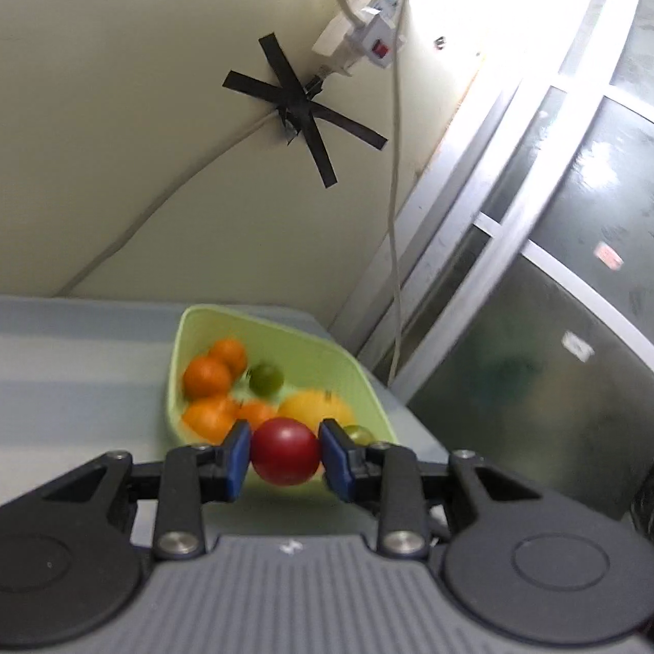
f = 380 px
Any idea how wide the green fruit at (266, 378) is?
3.2 centimeters.
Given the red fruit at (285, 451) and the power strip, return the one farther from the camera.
The power strip.
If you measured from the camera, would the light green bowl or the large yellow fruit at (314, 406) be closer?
The large yellow fruit.
